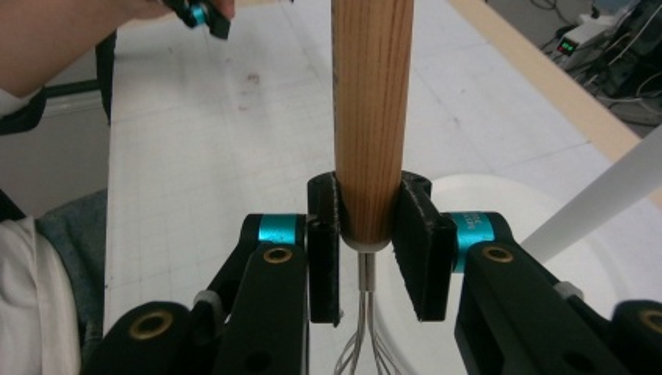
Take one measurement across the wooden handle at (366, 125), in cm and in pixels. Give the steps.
Real span ≈ 1.6 cm
Edges: (336, 125), (403, 125)
Span in pixels = 403 − 336 = 67 px
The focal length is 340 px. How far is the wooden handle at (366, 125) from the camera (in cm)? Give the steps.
Depth = focal length × real span / span in pixels = 340 × 1.6 / 67 = 8.1 cm
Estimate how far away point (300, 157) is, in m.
0.35
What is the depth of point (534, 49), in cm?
49.6
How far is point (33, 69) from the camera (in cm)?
36.5
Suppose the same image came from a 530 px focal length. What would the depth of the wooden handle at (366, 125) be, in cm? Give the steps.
Depth = focal length × real span / span in pixels = 530 × 1.6 / 67 = 12.7 cm
